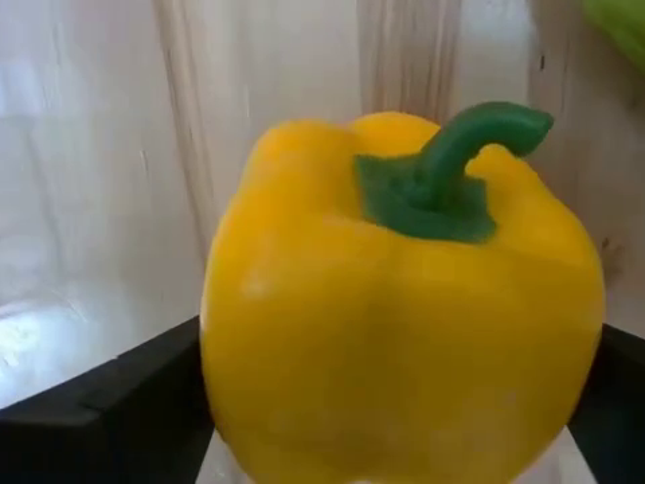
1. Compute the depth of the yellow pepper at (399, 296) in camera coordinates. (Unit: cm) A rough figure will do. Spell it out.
seven centimetres
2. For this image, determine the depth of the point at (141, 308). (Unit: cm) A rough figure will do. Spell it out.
sixteen centimetres
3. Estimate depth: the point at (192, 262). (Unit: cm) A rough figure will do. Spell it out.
fifteen centimetres
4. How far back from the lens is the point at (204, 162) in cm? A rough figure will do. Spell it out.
fourteen centimetres
